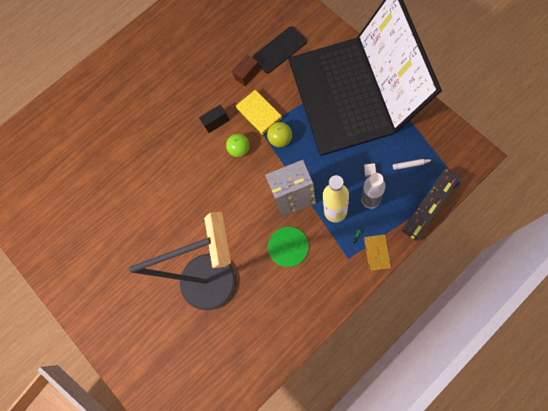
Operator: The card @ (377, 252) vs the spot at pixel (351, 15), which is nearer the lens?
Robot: The card @ (377, 252).
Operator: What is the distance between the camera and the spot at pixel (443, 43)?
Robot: 2.0 m.
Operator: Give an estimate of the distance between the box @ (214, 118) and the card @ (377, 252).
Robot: 0.6 m.
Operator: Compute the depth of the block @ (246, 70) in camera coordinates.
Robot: 1.3 m.
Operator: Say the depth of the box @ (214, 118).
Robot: 1.2 m.
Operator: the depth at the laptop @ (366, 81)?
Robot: 1.3 m.
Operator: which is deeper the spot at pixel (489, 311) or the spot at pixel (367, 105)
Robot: The spot at pixel (367, 105).
